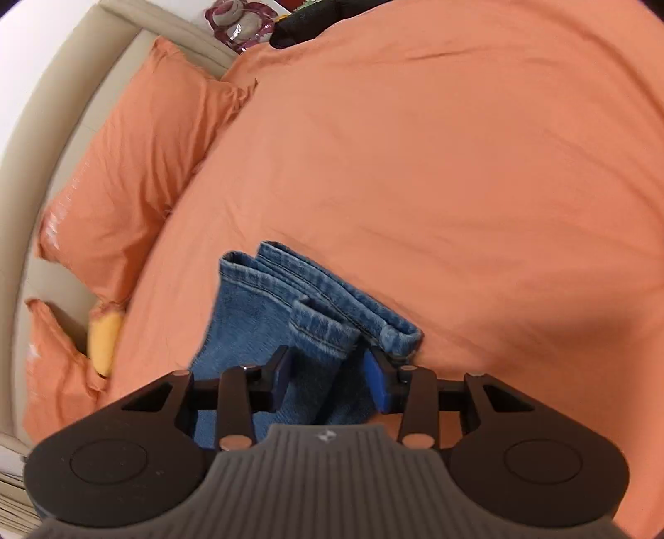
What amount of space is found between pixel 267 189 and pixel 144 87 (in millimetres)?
590

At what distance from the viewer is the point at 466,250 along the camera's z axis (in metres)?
0.14

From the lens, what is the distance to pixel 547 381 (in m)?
0.10

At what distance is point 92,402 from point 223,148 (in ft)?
2.51

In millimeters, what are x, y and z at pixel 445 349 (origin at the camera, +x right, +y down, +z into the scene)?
(52, 32, 132)

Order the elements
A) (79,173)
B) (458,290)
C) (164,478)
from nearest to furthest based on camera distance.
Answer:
1. (164,478)
2. (458,290)
3. (79,173)

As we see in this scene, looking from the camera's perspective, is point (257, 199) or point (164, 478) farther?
point (257, 199)

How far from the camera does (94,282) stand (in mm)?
631

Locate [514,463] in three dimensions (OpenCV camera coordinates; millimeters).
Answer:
(36, 36, 44)

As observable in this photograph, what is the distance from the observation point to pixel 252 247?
281 millimetres

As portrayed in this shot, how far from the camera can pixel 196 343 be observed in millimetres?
300

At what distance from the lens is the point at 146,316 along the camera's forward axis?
1.610ft

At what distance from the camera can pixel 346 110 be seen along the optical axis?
10.05 inches

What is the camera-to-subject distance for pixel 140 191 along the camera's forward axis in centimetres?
57.8

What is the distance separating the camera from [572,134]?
0.11 m

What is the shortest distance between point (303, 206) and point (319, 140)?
0.07 m

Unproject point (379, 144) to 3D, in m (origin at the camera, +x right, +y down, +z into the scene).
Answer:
(0.036, -0.098, 0.209)

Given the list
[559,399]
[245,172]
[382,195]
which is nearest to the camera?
[559,399]

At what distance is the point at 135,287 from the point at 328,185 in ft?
2.13

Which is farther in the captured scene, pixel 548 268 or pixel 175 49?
pixel 175 49

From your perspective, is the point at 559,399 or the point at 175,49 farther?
the point at 175,49

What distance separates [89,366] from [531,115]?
1042mm

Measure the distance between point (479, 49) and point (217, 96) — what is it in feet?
1.95
